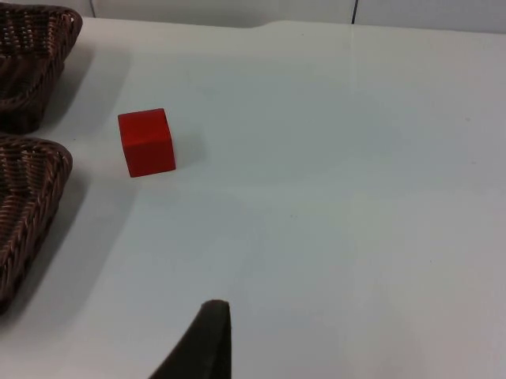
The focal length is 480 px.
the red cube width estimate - 5 centimetres
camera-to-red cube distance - 49 centimetres
